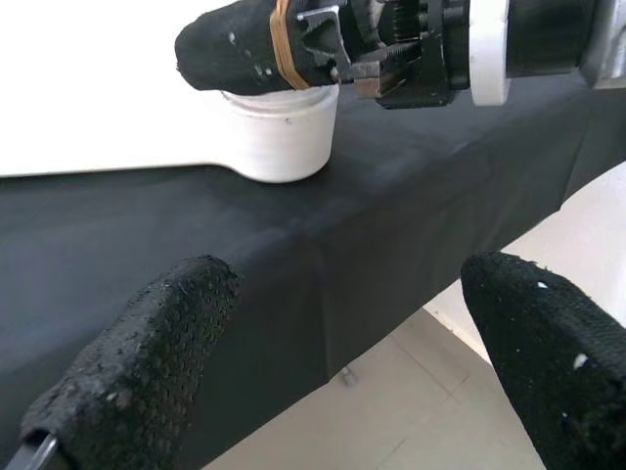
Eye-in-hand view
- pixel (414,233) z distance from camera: 248 millimetres.
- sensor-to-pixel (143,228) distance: 189 millimetres.
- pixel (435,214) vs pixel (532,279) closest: Pixel (532,279).
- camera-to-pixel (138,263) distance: 174 millimetres.
